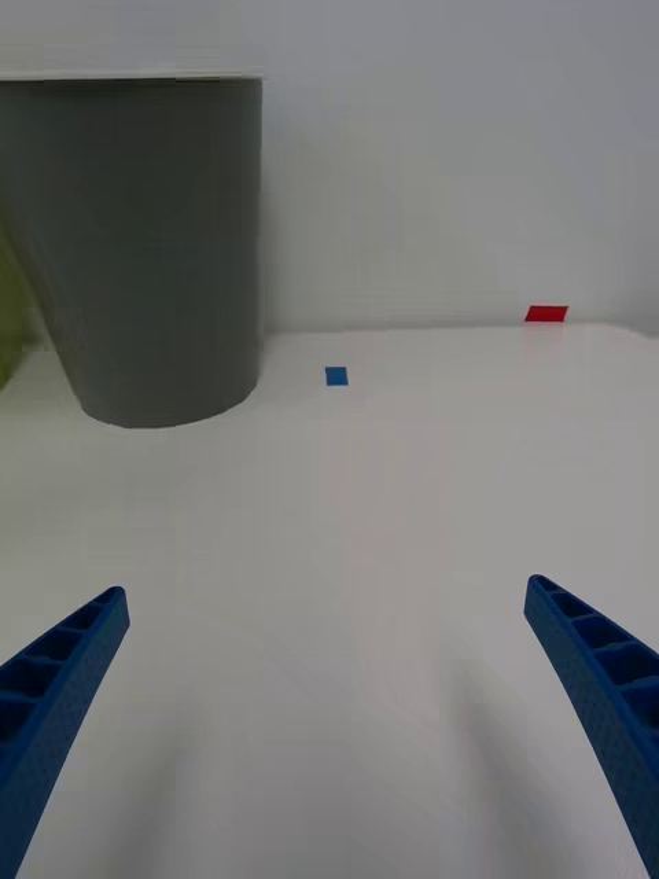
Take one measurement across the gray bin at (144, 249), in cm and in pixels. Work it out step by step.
Physical size ≈ 23.1 cm
Edge pixels: (131, 78), (131, 427)
Size in the image = 427 - 78 = 349 px
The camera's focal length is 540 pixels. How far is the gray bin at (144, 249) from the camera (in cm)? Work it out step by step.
Distance = focal length × physical size / size in the image = 540 × 23.1 / 349 = 35.7 cm
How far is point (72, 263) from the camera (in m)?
0.34
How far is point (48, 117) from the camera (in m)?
0.28
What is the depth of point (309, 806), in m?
0.20
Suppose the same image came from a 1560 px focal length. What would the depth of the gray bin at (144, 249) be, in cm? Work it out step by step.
Distance = focal length × physical size / size in the image = 1560 × 23.1 / 349 = 103.3 cm
